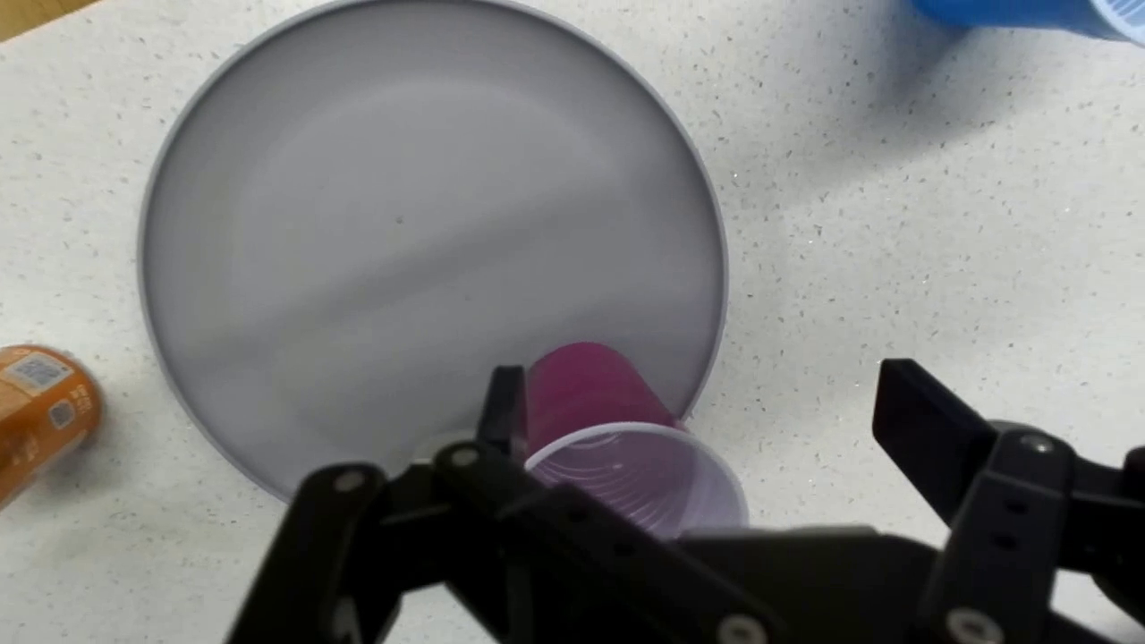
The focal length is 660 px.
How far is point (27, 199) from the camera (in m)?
0.278
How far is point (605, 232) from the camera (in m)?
0.309
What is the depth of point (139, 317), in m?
0.301
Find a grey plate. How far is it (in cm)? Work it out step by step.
Location: (431, 213)
Edges: (141, 285), (702, 170)
Size in the image = √((702 − 141)² + (285 − 170)²) = 573 px
Physical size ≈ 25.6 cm
Depth = focal length × physical size ÷ size in the image = 660 × 25.6 ÷ 573 = 29.5 cm
